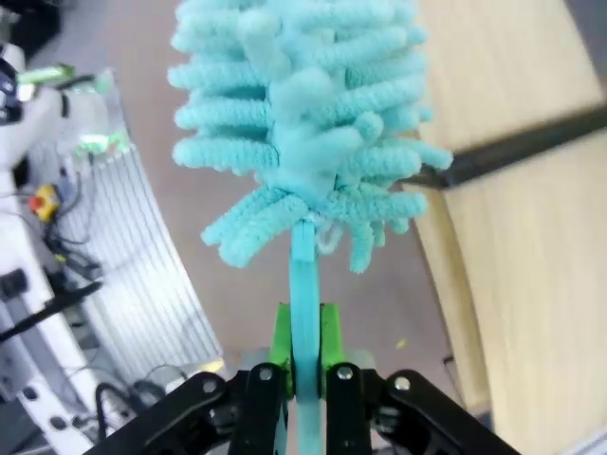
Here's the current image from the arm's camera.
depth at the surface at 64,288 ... 85.6 cm
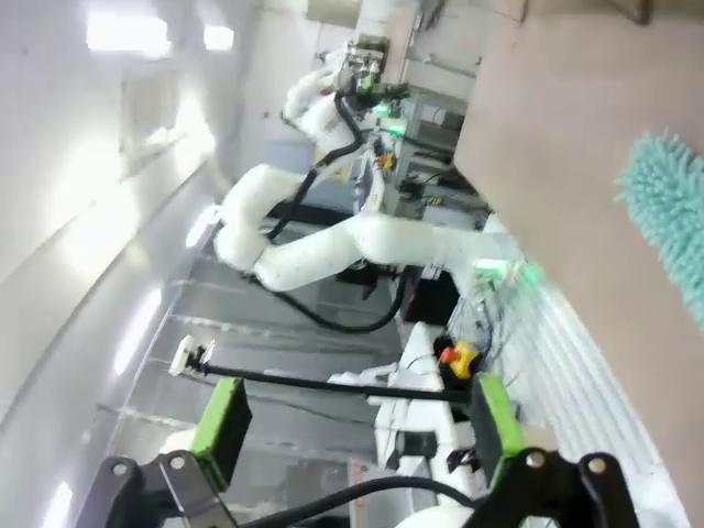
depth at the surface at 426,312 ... 257.0 cm
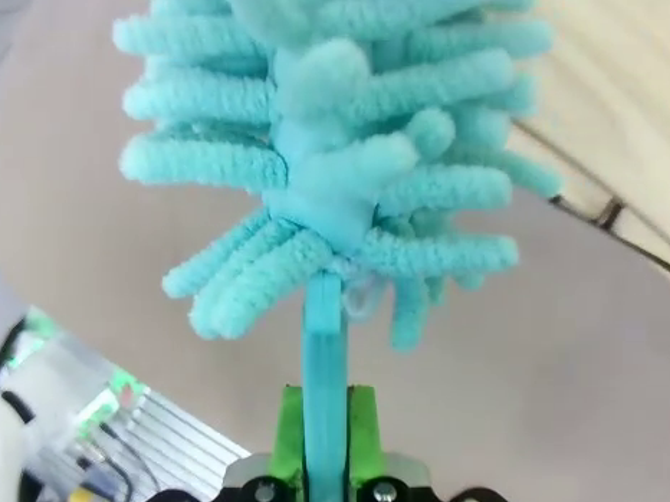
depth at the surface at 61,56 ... 50.5 cm
